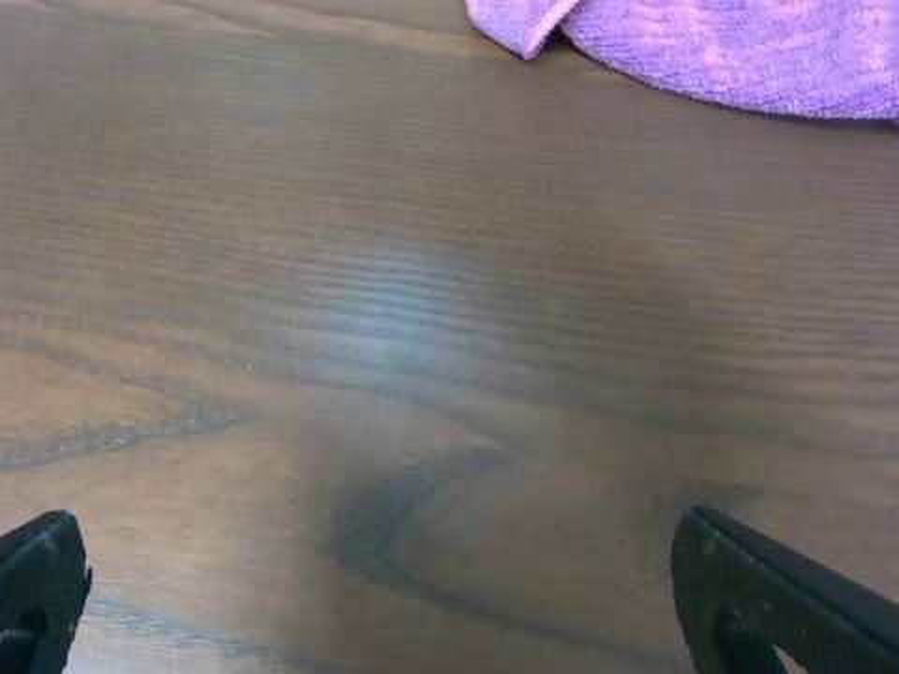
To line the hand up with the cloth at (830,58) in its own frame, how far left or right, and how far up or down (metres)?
0.188 metres right / 0.072 metres up
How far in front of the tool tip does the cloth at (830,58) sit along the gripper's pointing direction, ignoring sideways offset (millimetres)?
~201 millimetres
